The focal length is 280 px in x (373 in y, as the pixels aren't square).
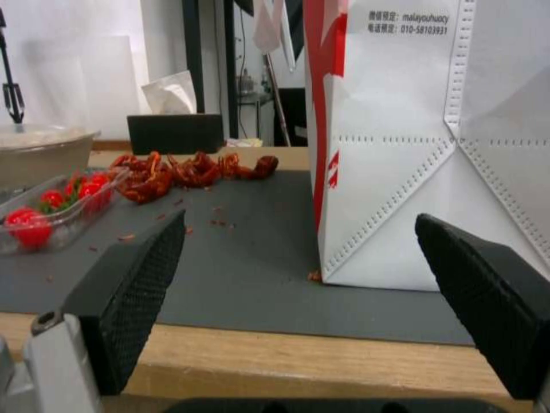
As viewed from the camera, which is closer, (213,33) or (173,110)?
(173,110)

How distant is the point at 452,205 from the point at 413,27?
0.099m

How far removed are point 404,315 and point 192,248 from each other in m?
0.207

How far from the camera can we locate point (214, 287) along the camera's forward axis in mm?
234

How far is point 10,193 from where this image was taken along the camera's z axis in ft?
1.469

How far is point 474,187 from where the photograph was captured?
19.9cm

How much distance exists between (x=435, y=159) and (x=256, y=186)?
31.9 cm

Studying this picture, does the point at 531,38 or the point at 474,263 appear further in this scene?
the point at 531,38

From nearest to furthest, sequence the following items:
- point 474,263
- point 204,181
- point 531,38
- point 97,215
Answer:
1. point 474,263
2. point 531,38
3. point 97,215
4. point 204,181

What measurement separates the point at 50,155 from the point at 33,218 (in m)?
0.241

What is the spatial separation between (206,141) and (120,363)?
68.2cm

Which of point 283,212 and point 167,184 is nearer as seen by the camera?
point 283,212

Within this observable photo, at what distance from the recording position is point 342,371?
162mm

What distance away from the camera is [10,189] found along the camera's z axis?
458 millimetres

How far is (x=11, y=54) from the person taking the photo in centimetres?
80.9

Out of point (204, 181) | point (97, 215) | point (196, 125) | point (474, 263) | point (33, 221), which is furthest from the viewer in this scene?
point (196, 125)

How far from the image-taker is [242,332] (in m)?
0.188

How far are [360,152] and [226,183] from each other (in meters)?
0.331

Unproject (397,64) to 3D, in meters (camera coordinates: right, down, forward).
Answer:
(0.084, -0.075, 0.192)

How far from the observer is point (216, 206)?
0.397 m

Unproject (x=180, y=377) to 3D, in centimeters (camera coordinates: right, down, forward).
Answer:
(-5.8, 7.6, 16.6)

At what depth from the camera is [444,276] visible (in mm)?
101

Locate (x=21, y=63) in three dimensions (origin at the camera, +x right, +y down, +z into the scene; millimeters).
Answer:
(-760, -322, 814)
